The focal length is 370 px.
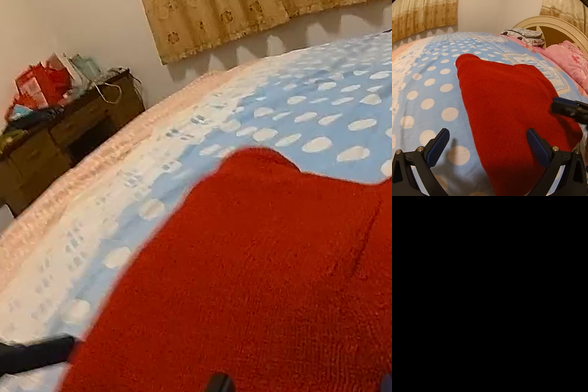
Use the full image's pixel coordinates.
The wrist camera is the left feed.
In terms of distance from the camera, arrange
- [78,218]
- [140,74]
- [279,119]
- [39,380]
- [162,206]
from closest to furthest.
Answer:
[39,380] < [162,206] < [279,119] < [78,218] < [140,74]

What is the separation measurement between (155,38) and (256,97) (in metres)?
1.871

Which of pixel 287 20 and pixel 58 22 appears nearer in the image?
pixel 287 20

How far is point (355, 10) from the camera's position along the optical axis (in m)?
1.718

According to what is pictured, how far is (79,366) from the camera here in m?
0.179

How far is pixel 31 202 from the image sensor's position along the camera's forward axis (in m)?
1.881

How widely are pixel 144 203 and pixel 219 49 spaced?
2.014 meters

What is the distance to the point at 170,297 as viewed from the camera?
187 mm

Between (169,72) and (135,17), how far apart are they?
48.9 centimetres

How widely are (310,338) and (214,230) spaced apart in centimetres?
10.1

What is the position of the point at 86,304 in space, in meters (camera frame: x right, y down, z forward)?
(-0.106, 0.093, 0.324)

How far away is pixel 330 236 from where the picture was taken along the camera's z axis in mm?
168

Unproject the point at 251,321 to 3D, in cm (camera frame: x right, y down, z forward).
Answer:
(2.3, 5.3, 14.9)

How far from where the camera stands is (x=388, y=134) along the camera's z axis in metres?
0.319

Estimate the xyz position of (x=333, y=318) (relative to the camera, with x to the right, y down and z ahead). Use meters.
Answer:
(0.052, 0.047, 0.130)

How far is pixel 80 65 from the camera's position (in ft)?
8.450

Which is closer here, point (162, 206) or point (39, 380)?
point (39, 380)

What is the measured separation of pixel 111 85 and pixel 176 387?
2.485m

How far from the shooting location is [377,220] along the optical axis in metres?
0.165

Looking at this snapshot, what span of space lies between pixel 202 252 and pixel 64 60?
268.2 cm

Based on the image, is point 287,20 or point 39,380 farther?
point 287,20

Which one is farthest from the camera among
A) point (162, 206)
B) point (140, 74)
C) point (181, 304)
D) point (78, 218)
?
point (140, 74)

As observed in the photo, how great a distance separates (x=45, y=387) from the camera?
0.250 metres
